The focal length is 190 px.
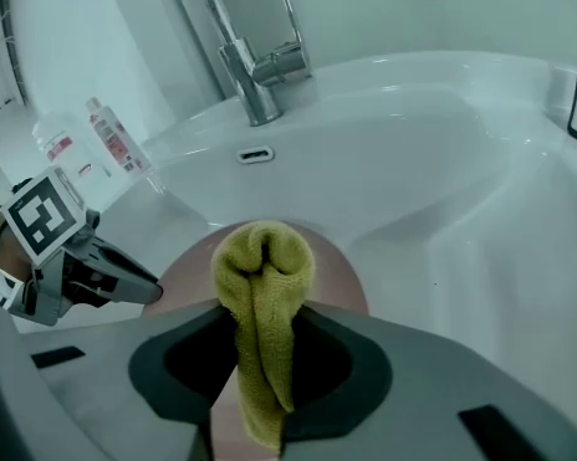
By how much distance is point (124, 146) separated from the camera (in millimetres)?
307

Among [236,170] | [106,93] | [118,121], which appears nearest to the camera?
[236,170]

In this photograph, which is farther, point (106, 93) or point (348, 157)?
point (106, 93)

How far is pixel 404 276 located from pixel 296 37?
0.276 m

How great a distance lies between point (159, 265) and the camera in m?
0.297

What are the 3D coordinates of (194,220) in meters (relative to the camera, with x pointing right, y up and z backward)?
(-0.184, 0.017, -0.340)

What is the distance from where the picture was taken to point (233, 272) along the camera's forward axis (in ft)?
0.282

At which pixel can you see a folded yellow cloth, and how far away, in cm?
(264, 295), 8.2 cm

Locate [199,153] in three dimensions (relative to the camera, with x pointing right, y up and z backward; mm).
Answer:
(-131, 114, -244)

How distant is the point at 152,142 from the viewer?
1.220 feet

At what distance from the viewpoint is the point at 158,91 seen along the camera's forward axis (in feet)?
0.937

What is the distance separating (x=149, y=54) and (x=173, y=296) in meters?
0.487

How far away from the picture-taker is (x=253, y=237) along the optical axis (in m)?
0.089

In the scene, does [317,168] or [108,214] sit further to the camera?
[108,214]

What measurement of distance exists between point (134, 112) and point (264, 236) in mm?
580

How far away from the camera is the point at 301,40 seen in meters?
0.144

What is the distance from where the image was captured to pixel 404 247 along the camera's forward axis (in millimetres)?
194

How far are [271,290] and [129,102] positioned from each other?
61.2 cm
